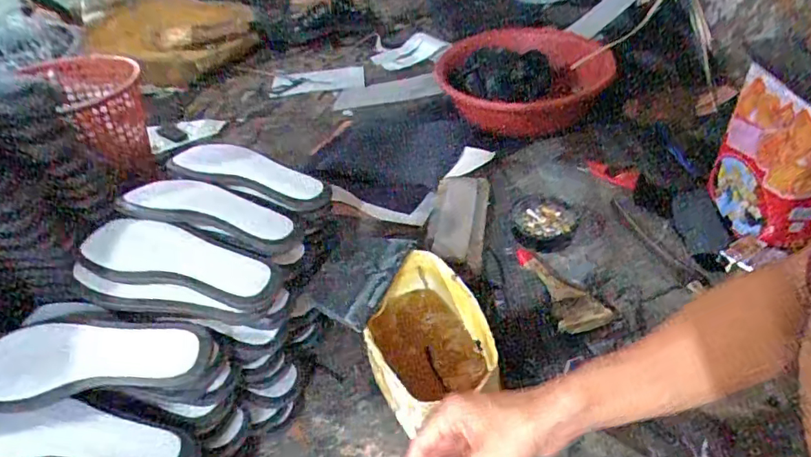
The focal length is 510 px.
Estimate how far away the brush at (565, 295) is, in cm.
71.4
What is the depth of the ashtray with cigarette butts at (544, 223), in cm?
80.3
